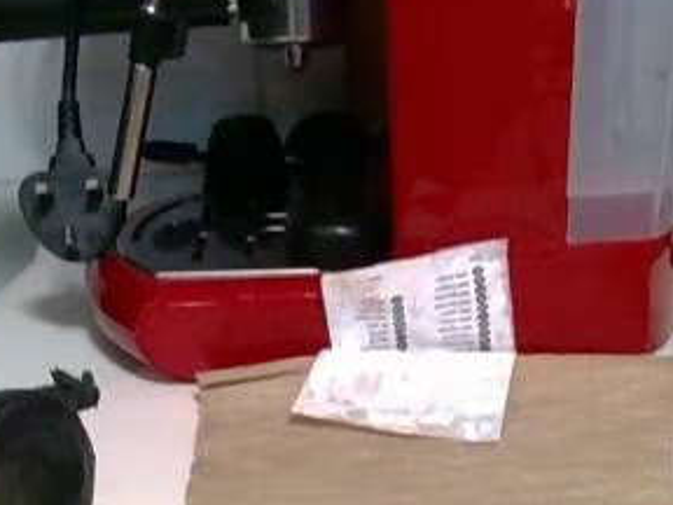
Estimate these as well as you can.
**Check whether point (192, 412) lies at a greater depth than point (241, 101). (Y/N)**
N

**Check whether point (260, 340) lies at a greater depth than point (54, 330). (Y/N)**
N

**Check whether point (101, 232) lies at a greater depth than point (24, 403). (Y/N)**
Y

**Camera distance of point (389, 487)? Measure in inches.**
11.2

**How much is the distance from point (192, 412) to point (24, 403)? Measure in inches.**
10.4

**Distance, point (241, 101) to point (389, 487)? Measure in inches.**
13.5

